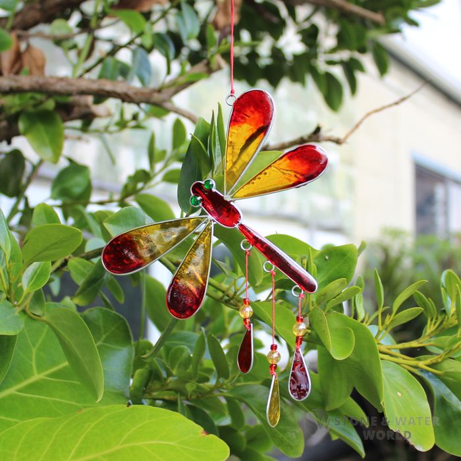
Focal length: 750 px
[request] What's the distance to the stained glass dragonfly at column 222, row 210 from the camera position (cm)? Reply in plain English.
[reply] The stained glass dragonfly at column 222, row 210 lies at roughly 46.7 centimetres from the camera.
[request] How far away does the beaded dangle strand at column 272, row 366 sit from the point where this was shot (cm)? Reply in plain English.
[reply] The scene depth at the beaded dangle strand at column 272, row 366 is 48.5 centimetres.
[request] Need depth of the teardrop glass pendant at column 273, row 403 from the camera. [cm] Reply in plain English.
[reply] Seen from the camera, the teardrop glass pendant at column 273, row 403 lies at a depth of 46.6 centimetres.
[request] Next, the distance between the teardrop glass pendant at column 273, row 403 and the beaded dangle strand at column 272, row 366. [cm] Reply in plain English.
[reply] The estimated distance from the beaded dangle strand at column 272, row 366 to the teardrop glass pendant at column 273, row 403 is 2.7 centimetres.
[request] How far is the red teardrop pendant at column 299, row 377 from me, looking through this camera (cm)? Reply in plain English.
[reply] The camera sees the red teardrop pendant at column 299, row 377 at a depth of 46.9 centimetres.
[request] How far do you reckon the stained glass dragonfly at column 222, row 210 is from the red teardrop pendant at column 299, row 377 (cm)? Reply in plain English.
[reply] Straight-line distance, the stained glass dragonfly at column 222, row 210 to the red teardrop pendant at column 299, row 377: 11.4 centimetres.
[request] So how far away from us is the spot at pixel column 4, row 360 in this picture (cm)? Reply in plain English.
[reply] The camera is separated from the spot at pixel column 4, row 360 by 43.5 centimetres.
